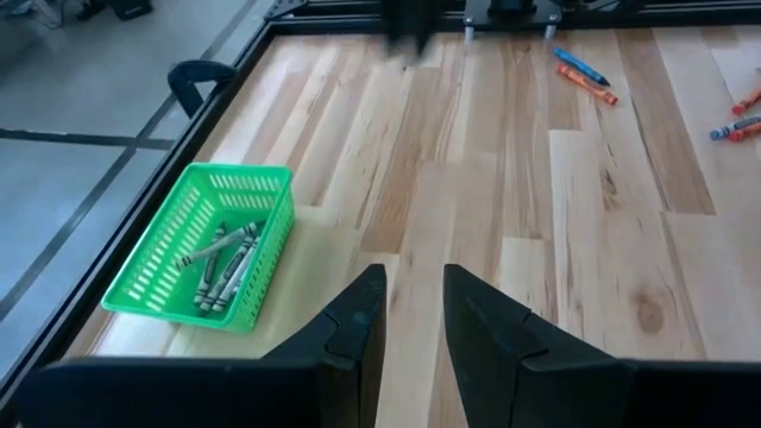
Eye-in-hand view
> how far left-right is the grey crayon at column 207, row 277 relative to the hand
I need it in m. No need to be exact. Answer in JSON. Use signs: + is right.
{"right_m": -0.17}
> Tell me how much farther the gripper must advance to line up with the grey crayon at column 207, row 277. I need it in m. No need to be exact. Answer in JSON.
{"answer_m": 0.21}
